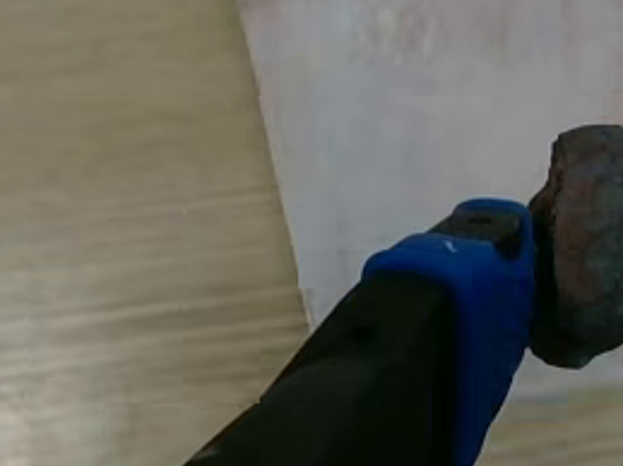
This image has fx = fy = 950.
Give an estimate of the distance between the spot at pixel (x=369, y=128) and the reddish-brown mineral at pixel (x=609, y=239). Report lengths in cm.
4.3 cm
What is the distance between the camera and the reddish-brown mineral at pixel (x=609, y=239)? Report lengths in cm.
12.8 cm
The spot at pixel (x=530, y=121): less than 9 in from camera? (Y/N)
Y
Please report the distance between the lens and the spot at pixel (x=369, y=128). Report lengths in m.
0.151 m
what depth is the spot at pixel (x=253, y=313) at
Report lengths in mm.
174 mm
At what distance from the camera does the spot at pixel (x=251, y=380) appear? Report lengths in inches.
7.0 in
